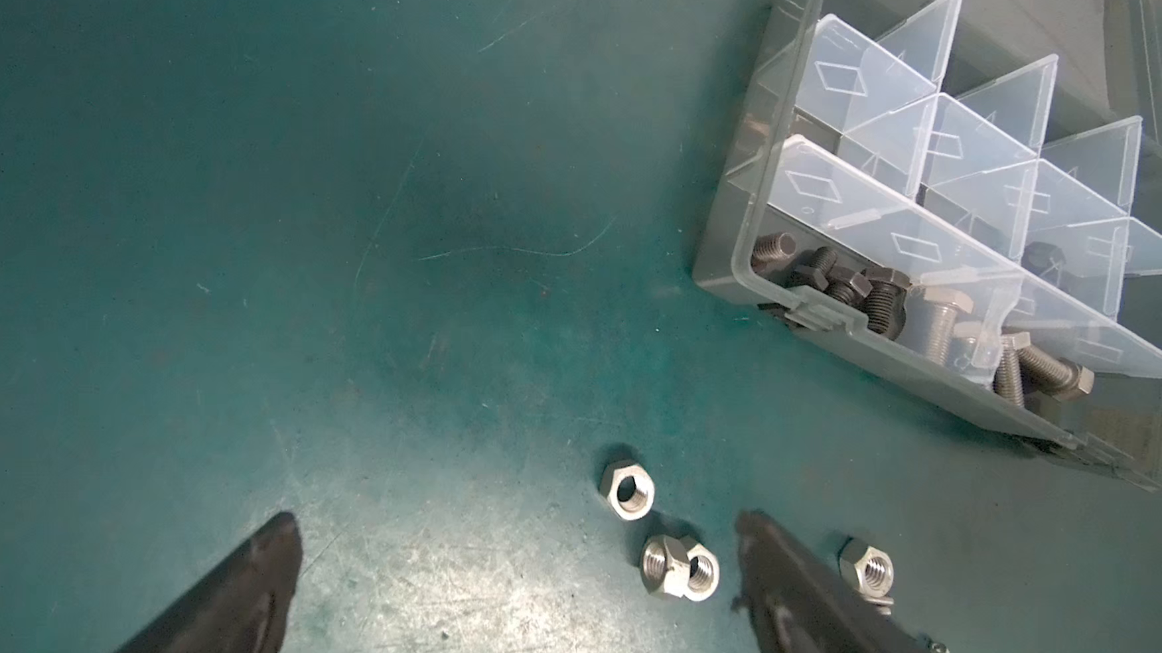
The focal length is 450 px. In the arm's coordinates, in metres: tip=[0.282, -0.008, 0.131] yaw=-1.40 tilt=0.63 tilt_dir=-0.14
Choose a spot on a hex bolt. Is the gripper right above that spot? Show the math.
Hex bolt: at (1049, 368)
Where the gripper would land: (456, 438)
Offset right in the image ≈ 0.365 m
Offset up in the image ≈ 0.027 m
Image right, in the arm's axes = (cos(yaw), sin(yaw)) = (cos(-1.40), sin(-1.40)) = (0.170, -0.985)
Image up, in the arm's axes = (-sin(yaw), cos(yaw)) = (0.985, 0.170)
Move = offset right · image right + offset up · image up = 0.365 · (0.170, -0.985) + 0.027 · (0.985, 0.170) = (0.089, -0.355) m
Goal = tip + move = (0.282, -0.008) + (0.089, -0.355) = (0.371, -0.363) m
Length of the move = √(0.089² + (-0.355)²) = 0.366 m
Lined up (within 0.02 m)? 0.366 ≥ 0.02, so no
